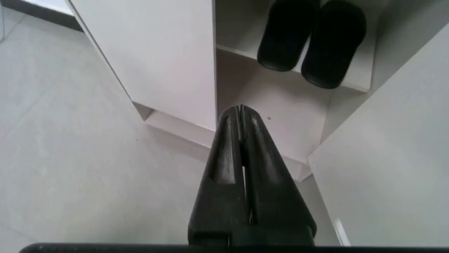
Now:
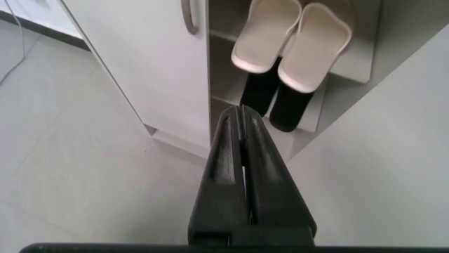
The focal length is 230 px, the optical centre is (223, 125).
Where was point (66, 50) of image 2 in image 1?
[51, 32]
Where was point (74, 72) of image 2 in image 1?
[58, 54]
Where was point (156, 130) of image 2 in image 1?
[151, 112]
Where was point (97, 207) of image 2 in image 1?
[74, 209]
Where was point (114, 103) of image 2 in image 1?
[102, 86]
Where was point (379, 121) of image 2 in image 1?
out of view
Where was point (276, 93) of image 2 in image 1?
[304, 41]
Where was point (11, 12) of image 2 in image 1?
out of view
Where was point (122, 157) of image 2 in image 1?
[108, 147]
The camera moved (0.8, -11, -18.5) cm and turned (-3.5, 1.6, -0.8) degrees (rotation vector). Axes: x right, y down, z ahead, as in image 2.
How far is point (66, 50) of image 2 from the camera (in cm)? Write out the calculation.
In image 1: (51, 32)
Lens distortion: small
Corrected for the turn = (51, 32) rotated by (3.5, -1.6, 0.8) degrees = (37, 10)
Disparity in y = 10 − 50 = -40 px
Pixels from centre = 10 − 125 = -115 px
Depth = (focal length × move down − pixels from centre × move ahead) / disparity = (230 × (-11) − (-115) × (-18.5)) / (-40) = (-2530 − 2127.5) / (-40) = -4657.5 / (-40) = 116.4 cm
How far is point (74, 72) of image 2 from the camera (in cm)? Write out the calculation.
In image 1: (58, 54)
Lens distortion: small
Corrected for the turn = (58, 54) rotated by (3.5, -1.6, 0.8) degrees = (45, 34)
Disparity in y = 34 − 72 = -38 px
Pixels from centre = 34 − 125 = -91 px
Depth = (focal length × move down − pixels from centre × move ahead) / disparity = (230 × (-11) − (-91) × (-18.5)) / (-38) = (-2530 − 1683.5) / (-38) = -4213.5 / (-38) = 110.9 cm
